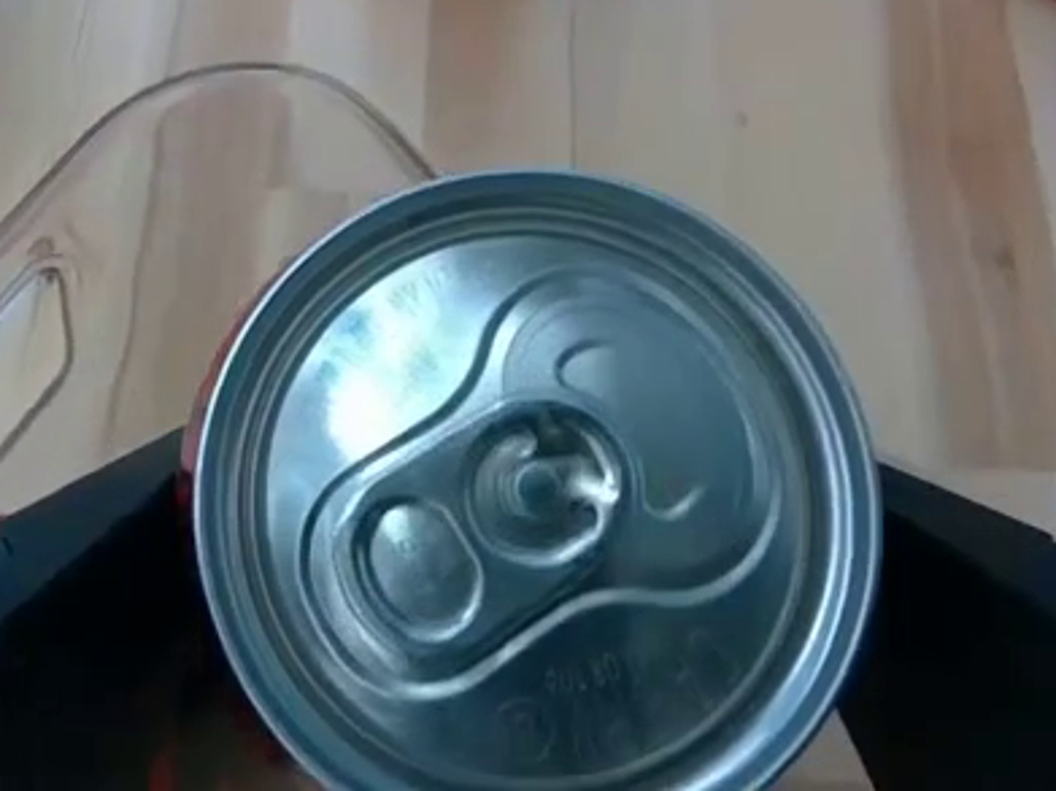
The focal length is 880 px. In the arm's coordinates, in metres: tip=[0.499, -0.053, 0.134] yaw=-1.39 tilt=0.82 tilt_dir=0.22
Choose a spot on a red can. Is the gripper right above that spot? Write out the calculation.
Red can: at (530, 511)
Where the gripper would land: (497, 470)
Gap right in the picture ≈ 0.002 m
Gap up in the picture ≈ -0.013 m
Picture right, in the arm's axes = (cos(yaw), sin(yaw)) = (cos(-1.39), sin(-1.39)) = (0.180, -0.984)
Picture up, in the arm's axes = (-sin(yaw), cos(yaw)) = (0.984, 0.180)
Move = gap right × picture right + gap up × picture up = 0.002 × (0.180, -0.984) + (-0.013) × (0.984, 0.180) = (-0.012, -0.004) m
Target = tip + move = (0.499, -0.053) + (-0.012, -0.004) = (0.487, -0.057) m
Distance to move = √((-0.012)² + (-0.004)²) = 0.013 m
Lined up (within 0.02 m)? 0.013 < 0.02, so yes
